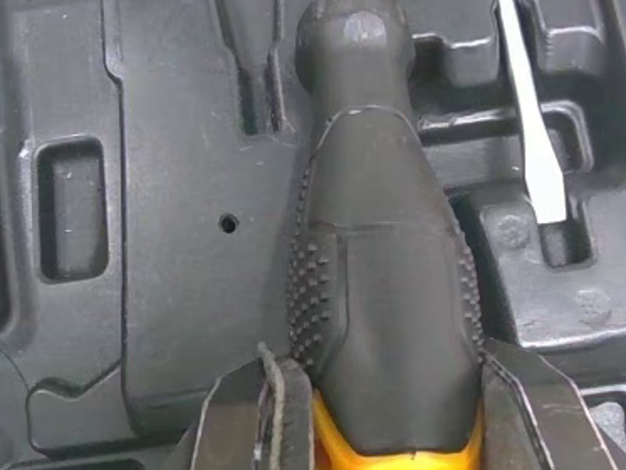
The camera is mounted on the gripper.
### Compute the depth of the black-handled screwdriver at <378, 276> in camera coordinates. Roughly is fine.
3 in

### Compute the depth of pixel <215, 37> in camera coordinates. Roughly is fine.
5 in

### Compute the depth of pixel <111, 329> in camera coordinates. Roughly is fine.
5 in

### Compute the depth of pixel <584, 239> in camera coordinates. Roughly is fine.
5 in

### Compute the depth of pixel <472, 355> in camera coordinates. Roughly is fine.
3 in

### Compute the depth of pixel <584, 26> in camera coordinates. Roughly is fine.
5 in

